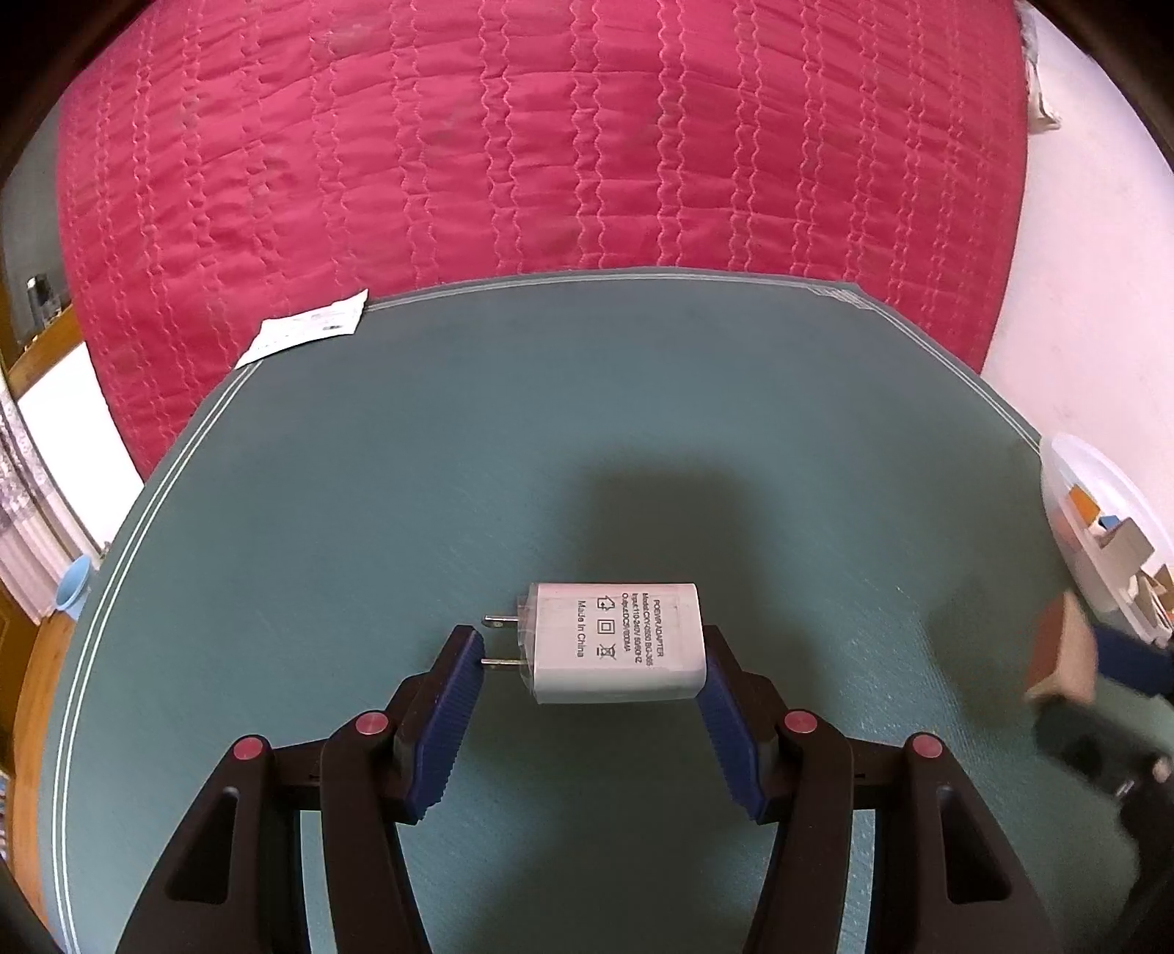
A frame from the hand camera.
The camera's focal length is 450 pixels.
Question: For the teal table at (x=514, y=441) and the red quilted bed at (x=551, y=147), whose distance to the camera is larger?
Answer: The red quilted bed.

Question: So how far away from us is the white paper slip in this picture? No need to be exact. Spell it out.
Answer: Thirty-eight centimetres.

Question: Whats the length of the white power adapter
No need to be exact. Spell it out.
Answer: Five centimetres.

